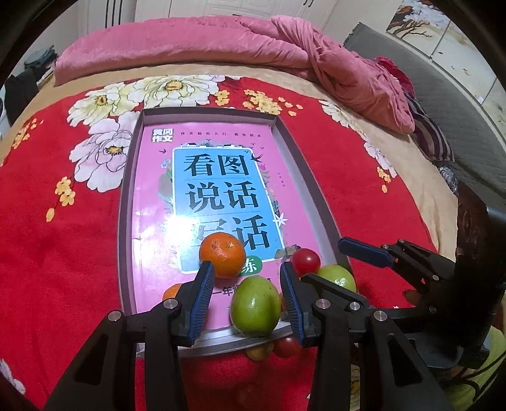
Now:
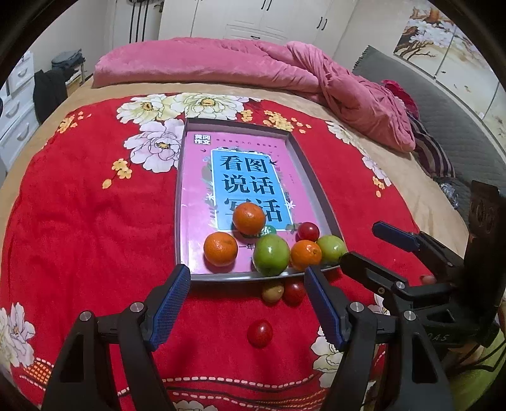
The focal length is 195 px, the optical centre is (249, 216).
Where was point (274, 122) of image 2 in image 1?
[256, 104]
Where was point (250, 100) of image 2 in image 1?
[226, 78]
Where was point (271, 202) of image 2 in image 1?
[254, 220]
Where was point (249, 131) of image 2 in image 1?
[224, 118]
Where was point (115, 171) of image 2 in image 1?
[58, 196]
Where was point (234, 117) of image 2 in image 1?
[206, 101]
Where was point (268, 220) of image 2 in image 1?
[251, 248]
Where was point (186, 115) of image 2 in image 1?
[145, 105]
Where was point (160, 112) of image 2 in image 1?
[115, 105]
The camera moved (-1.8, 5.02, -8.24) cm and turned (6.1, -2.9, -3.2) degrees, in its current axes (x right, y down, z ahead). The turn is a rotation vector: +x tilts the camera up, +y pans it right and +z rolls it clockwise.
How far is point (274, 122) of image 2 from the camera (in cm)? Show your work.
In image 1: (256, 104)
Lens distortion: too large to triangulate
Estimated depth ≈ 45.4 cm
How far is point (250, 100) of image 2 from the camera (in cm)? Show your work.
In image 1: (226, 78)
Lens distortion: too large to triangulate
Estimated depth ≈ 46.6 cm
